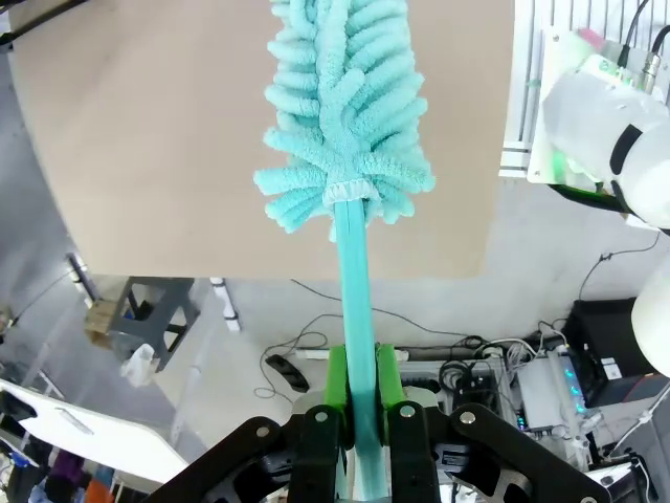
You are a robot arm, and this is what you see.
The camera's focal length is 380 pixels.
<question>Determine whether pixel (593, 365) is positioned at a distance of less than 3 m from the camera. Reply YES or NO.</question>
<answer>YES</answer>
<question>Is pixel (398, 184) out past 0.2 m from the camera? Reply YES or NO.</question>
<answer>NO</answer>
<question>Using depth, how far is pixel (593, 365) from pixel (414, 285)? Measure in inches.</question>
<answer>The distance is about 36.3 in.</answer>
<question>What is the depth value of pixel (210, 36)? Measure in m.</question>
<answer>It's 0.319 m away.</answer>
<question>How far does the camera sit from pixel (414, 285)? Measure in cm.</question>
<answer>Around 162.3 cm.</answer>
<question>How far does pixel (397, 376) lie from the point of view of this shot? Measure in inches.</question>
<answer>The camera is 4.8 in from pixel (397, 376).</answer>
